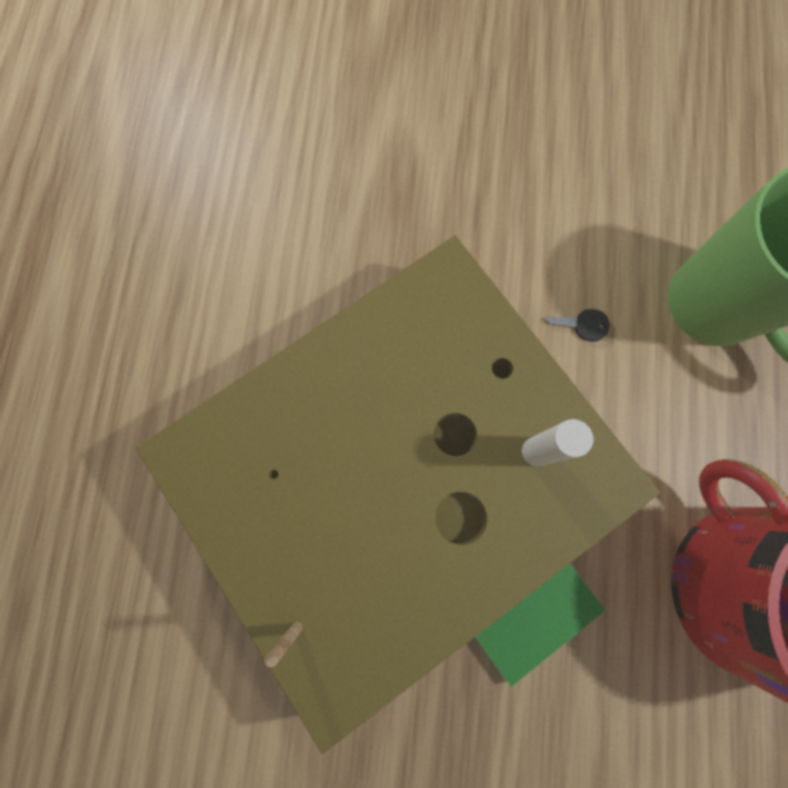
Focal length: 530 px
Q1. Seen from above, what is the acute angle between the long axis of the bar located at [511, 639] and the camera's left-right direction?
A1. 36°

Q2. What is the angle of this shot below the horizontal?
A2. 78°

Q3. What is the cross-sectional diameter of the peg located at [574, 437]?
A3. 1.5 centimetres

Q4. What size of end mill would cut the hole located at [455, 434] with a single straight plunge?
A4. 2.3 centimetres

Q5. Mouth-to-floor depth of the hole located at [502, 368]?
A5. 1.4 centimetres

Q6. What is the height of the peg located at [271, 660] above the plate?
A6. 5.4 centimetres

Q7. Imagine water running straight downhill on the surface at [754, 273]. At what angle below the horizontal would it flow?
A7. 88°

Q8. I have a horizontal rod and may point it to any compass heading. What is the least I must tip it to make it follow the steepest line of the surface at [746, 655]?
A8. 89°

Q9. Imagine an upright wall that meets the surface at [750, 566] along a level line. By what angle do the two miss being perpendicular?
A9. 89°

